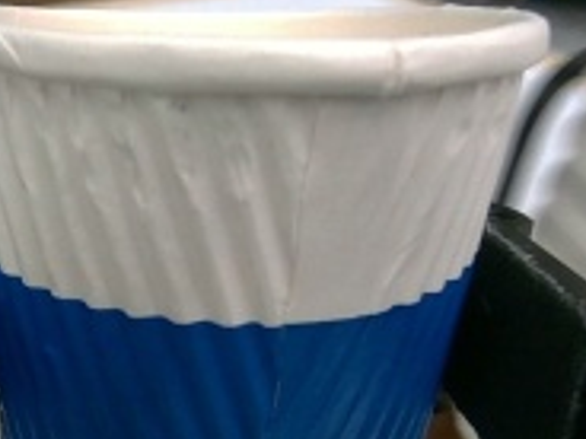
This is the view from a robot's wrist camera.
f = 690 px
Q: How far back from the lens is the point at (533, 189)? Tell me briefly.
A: The depth is 15.8 inches.
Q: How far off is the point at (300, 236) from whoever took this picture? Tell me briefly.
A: Looks like 2.5 inches.
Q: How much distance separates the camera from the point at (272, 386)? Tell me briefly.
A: Looks like 2.7 inches.
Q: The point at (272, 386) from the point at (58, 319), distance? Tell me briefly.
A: 0.9 inches or so.
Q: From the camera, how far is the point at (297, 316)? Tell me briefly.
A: Roughly 2.6 inches.
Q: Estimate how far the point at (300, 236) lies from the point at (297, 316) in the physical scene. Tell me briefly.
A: Around 0.3 inches, point to point.
